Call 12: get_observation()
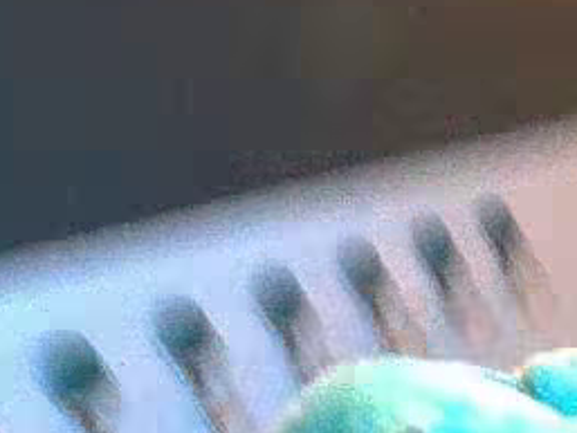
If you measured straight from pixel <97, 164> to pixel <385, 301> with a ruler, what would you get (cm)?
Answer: 11.9 cm
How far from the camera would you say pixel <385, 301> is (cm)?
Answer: 34.1 cm
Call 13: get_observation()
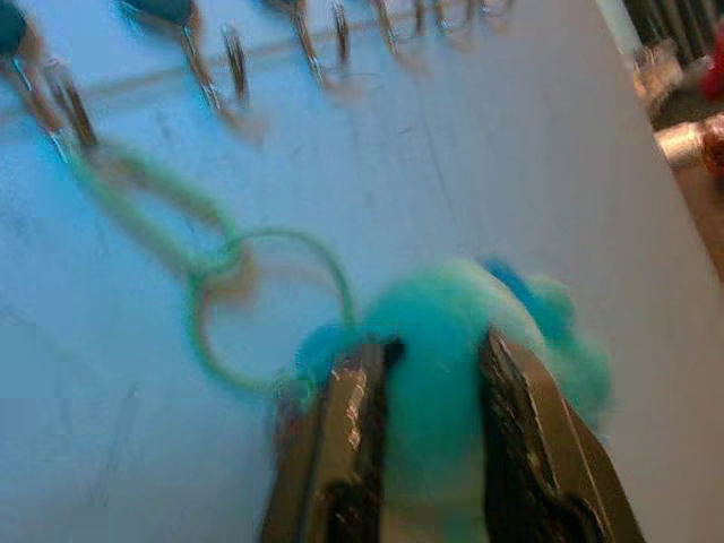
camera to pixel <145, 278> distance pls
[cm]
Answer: 10.8 cm
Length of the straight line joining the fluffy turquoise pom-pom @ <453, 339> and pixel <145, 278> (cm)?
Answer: 7.3 cm
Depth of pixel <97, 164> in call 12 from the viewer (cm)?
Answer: 28.8 cm
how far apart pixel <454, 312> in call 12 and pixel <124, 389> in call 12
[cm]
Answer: 14.6 cm
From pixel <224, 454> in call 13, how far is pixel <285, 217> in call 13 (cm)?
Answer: 6.5 cm
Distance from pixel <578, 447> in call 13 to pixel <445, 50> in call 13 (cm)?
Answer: 17.9 cm
